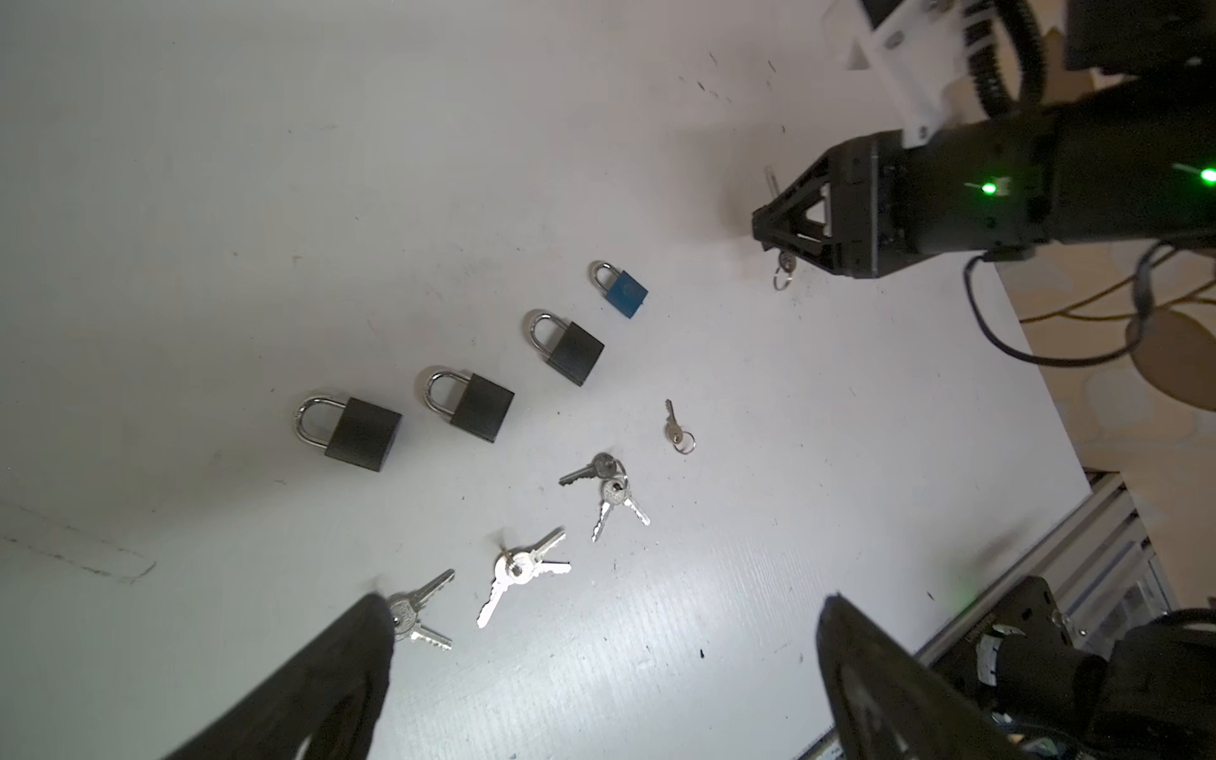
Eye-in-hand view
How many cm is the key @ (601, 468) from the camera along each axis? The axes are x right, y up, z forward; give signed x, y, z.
-0.3, -5.5, 28.3
